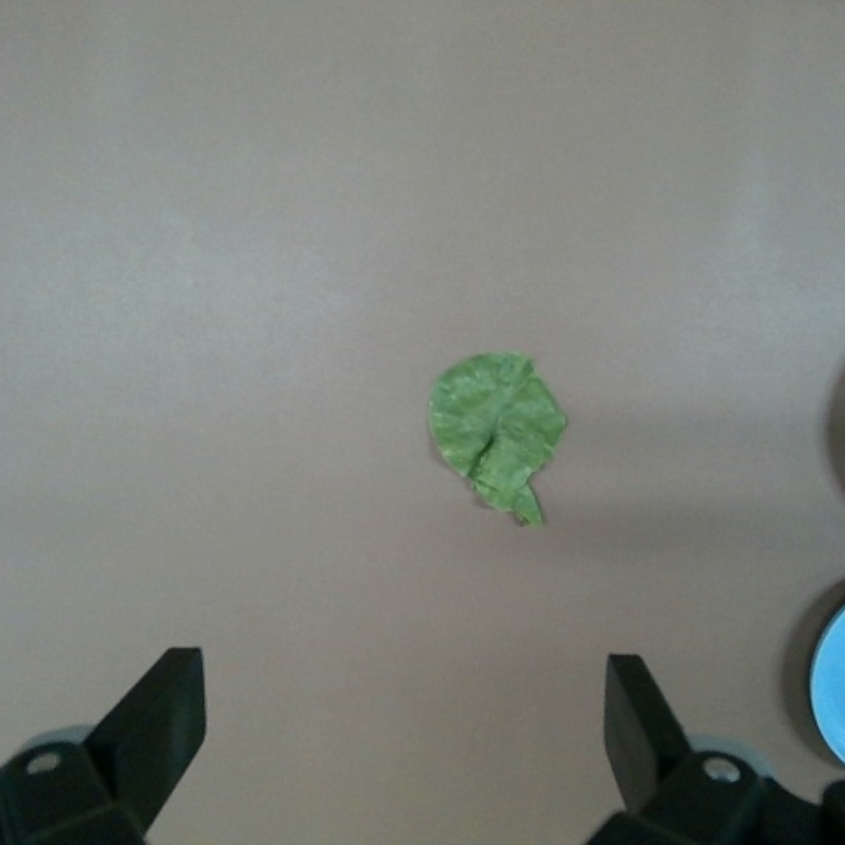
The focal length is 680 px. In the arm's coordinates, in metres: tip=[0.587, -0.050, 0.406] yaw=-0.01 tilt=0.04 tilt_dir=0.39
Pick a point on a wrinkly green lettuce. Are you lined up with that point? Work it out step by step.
Wrinkly green lettuce: at (495, 421)
Where the gripper would land: (420, 469)
Error right in the picture: about 0.064 m
Error up in the picture: about 0.040 m
Picture right, in the arm's axes = (cos(yaw), sin(yaw)) = (cos(-0.01), sin(-0.01)) = (1.000, -0.010)
Picture up, in the arm's axes = (-sin(yaw), cos(yaw)) = (0.010, 1.000)
Move = error right * picture right + error up * picture up = 0.064 * (1.000, -0.010) + 0.040 * (0.010, 1.000) = (0.064, 0.039) m
Target = tip + move = (0.587, -0.050) + (0.064, 0.039) = (0.651, -0.011) m
Length of the move = sqrt(0.064^2 + 0.039^2) = 0.075 m
Lined up (within 0.02 m)? 0.075 >= 0.02, so no
